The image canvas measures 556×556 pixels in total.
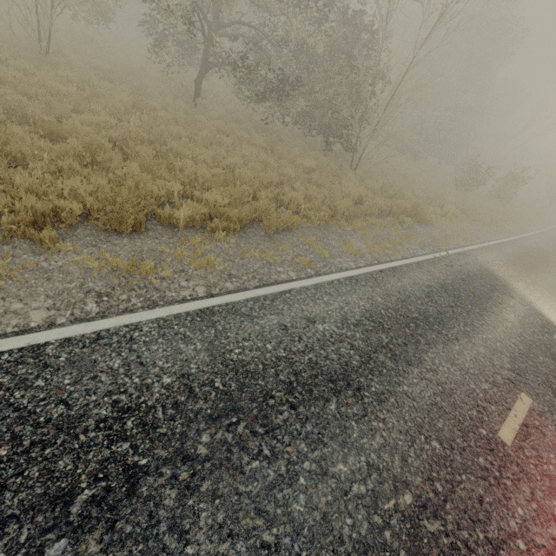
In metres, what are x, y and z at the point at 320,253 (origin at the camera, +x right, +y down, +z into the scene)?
(1.04, -0.61, 6.84)

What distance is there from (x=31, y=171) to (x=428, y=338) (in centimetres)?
816

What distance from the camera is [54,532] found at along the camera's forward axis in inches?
74.7

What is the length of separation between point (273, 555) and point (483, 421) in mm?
3469

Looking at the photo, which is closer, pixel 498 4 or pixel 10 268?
pixel 10 268

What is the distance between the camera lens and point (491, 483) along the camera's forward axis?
3244mm

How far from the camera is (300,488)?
2566 millimetres

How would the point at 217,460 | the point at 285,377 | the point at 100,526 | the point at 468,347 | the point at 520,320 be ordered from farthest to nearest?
the point at 520,320
the point at 468,347
the point at 285,377
the point at 217,460
the point at 100,526

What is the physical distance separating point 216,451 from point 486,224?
20179 millimetres

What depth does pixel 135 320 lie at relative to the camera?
350 centimetres

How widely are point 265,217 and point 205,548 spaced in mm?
5726

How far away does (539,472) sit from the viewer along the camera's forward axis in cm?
361

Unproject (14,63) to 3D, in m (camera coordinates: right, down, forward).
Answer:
(-8.86, -7.20, 9.34)

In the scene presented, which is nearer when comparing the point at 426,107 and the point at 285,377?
the point at 285,377

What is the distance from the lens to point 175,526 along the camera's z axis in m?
2.10

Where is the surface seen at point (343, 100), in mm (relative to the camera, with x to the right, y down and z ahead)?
(3473, -9406, 14719)

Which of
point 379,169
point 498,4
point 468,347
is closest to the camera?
point 468,347

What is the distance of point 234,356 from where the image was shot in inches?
138

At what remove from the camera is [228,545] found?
212 cm

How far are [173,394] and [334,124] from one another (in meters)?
16.6

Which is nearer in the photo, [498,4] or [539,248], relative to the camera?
[539,248]

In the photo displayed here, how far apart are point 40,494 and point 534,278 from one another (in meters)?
14.3

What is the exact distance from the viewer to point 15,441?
7.25 ft
